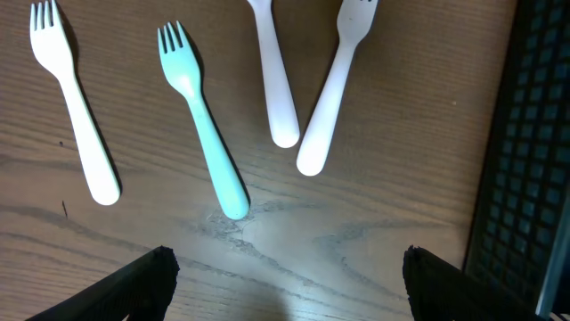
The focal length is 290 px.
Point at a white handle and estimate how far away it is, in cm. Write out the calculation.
Position in the image: (313, 152)
Opposite edges: (306, 175), (345, 44)
Size in the image = √((345 − 306)² + (175 − 44)²) = 137 px
True size ≈ 10.4 cm
Depth = focal length × true size ÷ size in the image = 290 × 10.4 ÷ 137 = 22.0 cm
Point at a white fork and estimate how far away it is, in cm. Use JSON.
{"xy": [50, 45], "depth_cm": 21.1}
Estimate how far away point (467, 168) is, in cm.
23.6
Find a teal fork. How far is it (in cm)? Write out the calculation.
Position in the image: (181, 68)
Opposite edges: (164, 27), (240, 217)
Size in the image = √((240 − 164)² + (217 − 27)²) = 205 px
True size ≈ 15.7 cm
Depth = focal length × true size ÷ size in the image = 290 × 15.7 ÷ 205 = 22.2 cm
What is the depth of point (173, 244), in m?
0.245
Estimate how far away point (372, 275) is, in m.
0.250
